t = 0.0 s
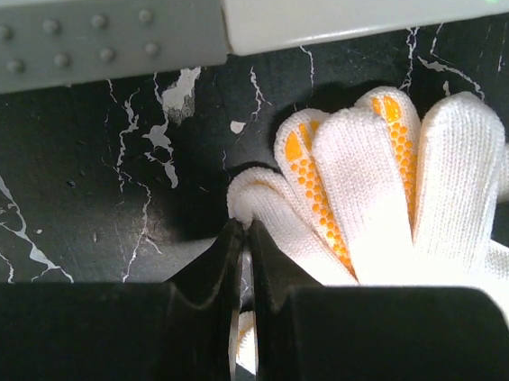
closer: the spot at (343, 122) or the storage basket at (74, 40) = storage basket at (74, 40)
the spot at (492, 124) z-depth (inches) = 5.2
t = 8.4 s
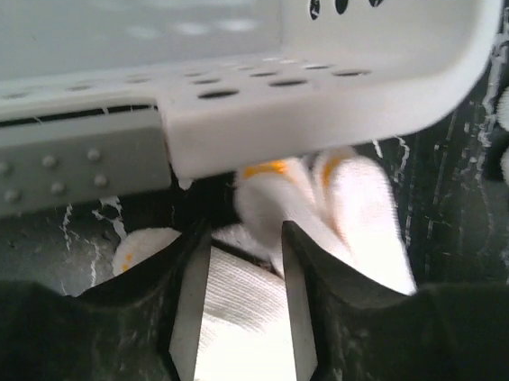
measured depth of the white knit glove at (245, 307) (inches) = 6.3
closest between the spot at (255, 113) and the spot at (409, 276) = spot at (255, 113)
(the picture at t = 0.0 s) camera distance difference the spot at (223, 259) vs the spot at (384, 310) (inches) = 2.6
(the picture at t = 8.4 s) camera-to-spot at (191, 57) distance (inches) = 5.0
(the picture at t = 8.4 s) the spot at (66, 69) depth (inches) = 4.6
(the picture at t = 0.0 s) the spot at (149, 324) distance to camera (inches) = 1.3
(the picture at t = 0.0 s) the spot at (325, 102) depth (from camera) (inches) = 5.6
